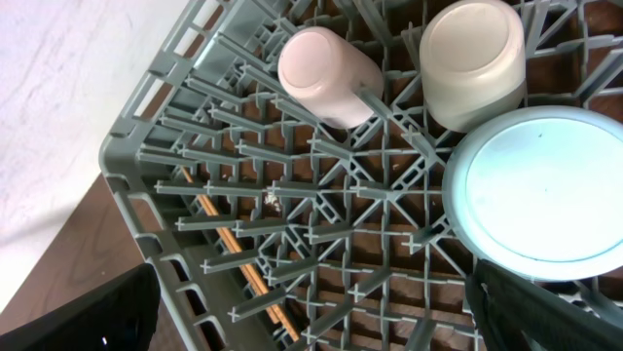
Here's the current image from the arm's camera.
Input: Give me the width of the white cup located at (325, 69), please. Answer in cm. Just the number.
Output: 8.4
Input: which of the grey rack and the white cup located at (325, 69) does the camera see from farther away
Output: grey rack
